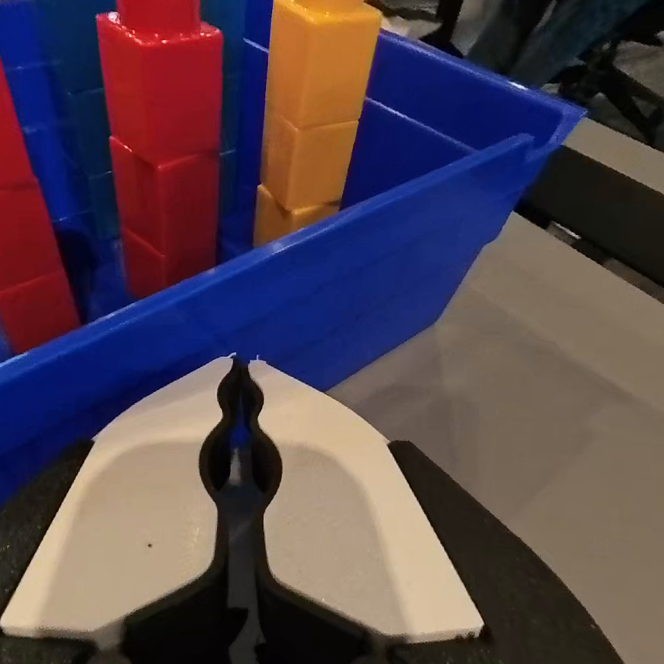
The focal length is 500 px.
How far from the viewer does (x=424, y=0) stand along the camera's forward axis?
11.645 feet

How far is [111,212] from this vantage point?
25.0cm

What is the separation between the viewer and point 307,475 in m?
0.085

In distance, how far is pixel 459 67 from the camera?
0.218 m

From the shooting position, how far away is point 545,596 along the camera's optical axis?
0.069m

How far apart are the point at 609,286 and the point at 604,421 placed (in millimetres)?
105

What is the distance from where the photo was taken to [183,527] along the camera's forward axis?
0.070 meters

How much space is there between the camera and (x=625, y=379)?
10.44 inches

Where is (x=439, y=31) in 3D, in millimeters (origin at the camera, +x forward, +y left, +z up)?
(2252, -375, 1143)

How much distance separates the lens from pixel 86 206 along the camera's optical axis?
0.255 metres

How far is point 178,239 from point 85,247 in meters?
0.102

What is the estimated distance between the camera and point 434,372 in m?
0.247

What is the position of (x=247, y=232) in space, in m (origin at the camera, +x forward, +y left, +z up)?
(0.282, 0.049, 0.053)

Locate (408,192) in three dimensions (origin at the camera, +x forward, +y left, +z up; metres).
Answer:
(0.147, -0.018, 0.036)
